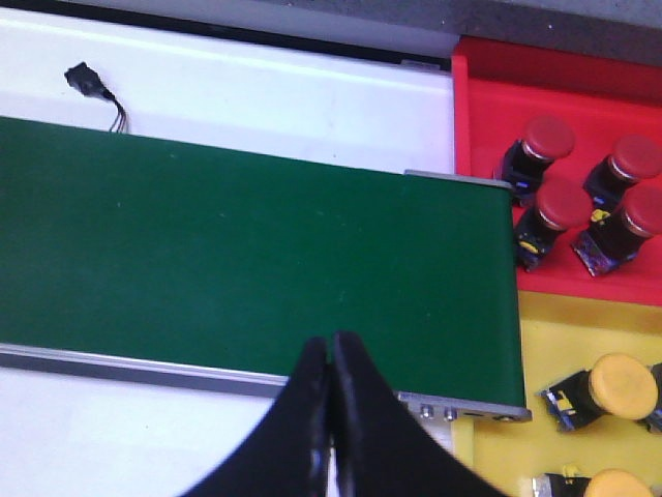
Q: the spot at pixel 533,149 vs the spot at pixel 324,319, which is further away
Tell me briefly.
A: The spot at pixel 533,149 is the farther one.
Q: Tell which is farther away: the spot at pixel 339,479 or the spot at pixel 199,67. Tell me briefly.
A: That would be the spot at pixel 199,67.
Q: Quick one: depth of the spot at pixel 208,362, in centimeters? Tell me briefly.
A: Approximately 28.3cm.
